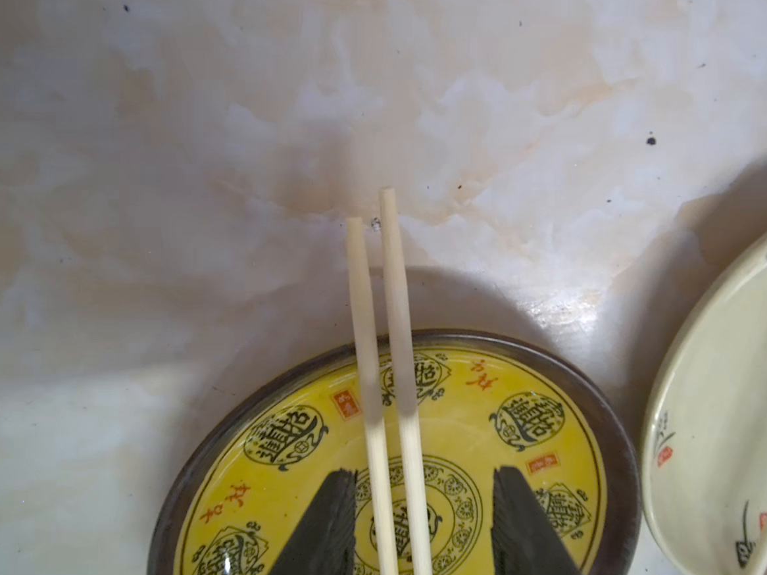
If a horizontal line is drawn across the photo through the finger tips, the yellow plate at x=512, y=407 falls above it.
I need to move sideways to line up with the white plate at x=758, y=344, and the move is 5 in to the right.
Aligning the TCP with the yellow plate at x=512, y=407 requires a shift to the right.
